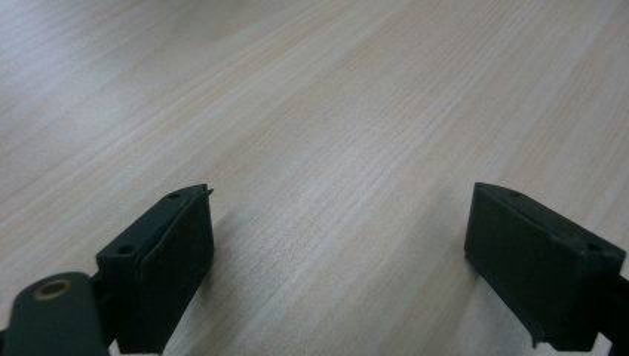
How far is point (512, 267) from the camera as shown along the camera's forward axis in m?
0.075

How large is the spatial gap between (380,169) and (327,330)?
5.7cm

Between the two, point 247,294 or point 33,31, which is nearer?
point 247,294

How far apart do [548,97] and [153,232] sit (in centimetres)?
15.6

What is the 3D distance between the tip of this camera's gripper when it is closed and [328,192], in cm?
0.5

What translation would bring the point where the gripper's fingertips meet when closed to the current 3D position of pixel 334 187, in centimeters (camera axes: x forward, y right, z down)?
(0.0, -0.3, -0.4)

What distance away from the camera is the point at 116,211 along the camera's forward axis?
0.108 metres

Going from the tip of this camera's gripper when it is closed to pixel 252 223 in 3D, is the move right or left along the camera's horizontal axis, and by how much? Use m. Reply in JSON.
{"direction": "left", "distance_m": 0.030}

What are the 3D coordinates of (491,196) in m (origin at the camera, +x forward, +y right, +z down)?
(0.081, 0.045, 0.005)

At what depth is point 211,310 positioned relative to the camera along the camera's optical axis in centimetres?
9.4

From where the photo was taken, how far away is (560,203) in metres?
0.111

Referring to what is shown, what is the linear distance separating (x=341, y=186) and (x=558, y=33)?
138 mm

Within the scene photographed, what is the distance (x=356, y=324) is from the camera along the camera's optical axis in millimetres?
93

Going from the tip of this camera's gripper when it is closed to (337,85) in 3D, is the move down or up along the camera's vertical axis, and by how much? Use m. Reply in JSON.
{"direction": "up", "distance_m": 0.047}

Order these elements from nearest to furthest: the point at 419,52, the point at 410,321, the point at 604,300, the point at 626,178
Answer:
the point at 604,300, the point at 410,321, the point at 626,178, the point at 419,52

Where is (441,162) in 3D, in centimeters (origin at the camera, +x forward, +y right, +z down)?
(11.9, 4.7, -0.6)

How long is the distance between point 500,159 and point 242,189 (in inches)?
3.77

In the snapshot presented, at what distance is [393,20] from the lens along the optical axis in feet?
0.523

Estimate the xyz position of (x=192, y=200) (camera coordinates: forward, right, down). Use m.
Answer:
(0.074, -0.028, 0.005)

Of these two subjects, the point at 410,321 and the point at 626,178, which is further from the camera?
the point at 626,178

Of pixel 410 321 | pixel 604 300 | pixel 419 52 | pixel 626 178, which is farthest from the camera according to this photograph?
pixel 419 52

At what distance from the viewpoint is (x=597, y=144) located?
12.4 cm

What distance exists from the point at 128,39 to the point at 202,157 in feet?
0.266

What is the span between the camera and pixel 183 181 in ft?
0.375

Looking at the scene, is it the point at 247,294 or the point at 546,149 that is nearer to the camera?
the point at 247,294

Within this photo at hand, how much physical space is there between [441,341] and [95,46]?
18.4 centimetres

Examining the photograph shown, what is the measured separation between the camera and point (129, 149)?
0.121 metres
